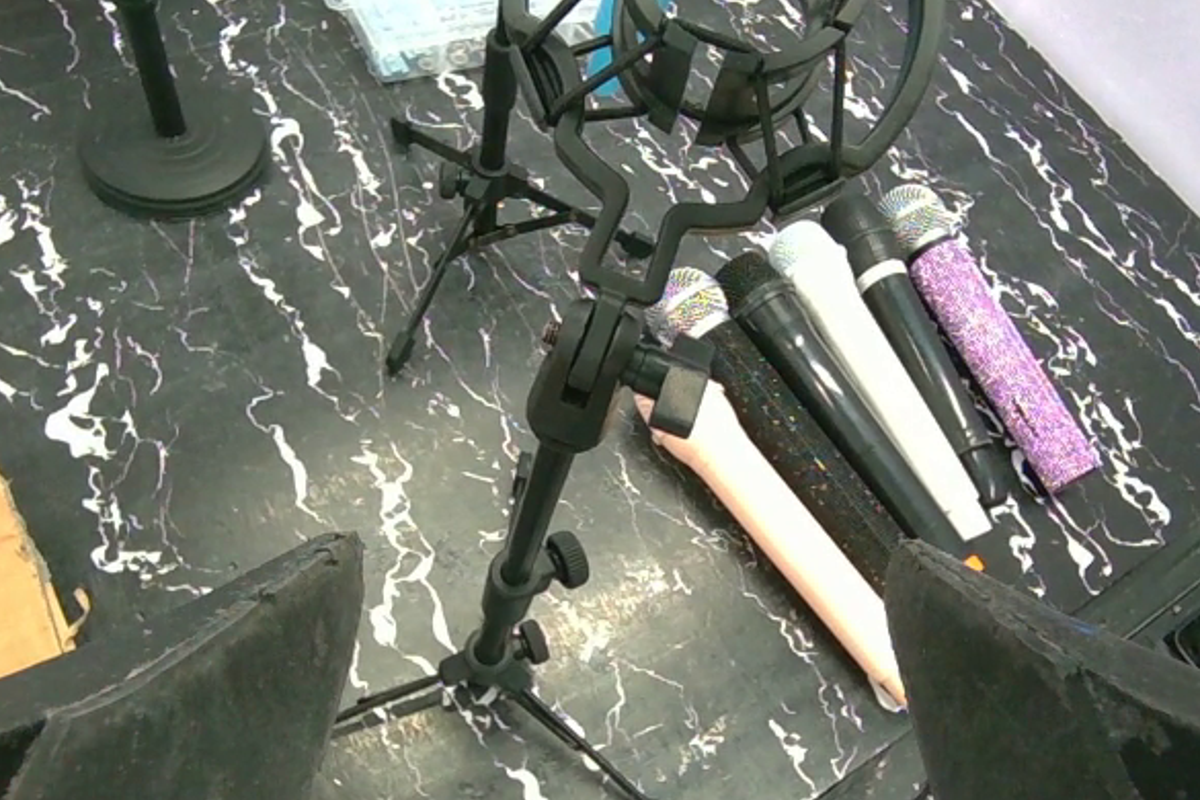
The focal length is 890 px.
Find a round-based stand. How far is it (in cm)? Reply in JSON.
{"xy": [158, 177], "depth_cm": 53.2}
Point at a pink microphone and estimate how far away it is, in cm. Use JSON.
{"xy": [948, 280], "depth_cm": 60.5}
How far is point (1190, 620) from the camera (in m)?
0.564
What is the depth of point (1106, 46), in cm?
80.8
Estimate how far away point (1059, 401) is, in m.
0.578
